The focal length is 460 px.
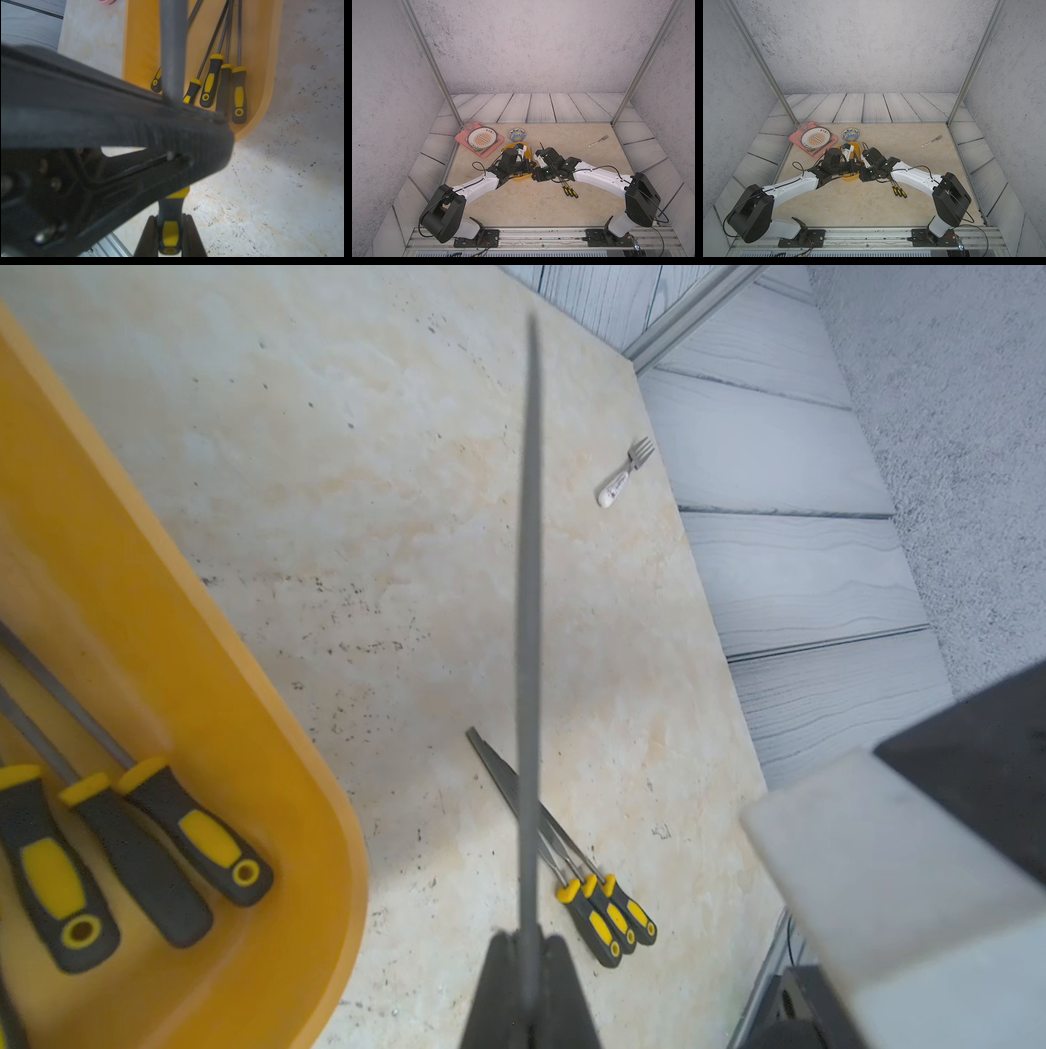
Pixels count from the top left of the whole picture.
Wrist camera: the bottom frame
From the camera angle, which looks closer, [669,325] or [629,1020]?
[629,1020]

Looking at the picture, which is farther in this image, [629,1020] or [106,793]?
[629,1020]

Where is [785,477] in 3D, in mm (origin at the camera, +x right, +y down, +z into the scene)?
(347, -221, 634)

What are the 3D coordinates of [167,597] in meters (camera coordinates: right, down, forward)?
(-0.107, -0.016, 0.136)

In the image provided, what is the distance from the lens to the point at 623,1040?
1.009 ft

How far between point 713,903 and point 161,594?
490mm

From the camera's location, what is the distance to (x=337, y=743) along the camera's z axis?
218mm

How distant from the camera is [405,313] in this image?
13.58 inches

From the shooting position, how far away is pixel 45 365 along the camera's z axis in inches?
4.82

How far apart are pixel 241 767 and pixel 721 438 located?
70.6 centimetres

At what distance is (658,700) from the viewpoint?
47.6 cm

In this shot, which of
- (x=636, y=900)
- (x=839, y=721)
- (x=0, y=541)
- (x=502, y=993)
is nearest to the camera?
(x=502, y=993)

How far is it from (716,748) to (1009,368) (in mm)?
483

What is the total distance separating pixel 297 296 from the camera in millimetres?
276

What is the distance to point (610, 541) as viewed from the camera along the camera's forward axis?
0.49 m

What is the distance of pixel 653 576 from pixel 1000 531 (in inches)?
15.14

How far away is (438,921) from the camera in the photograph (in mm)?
231
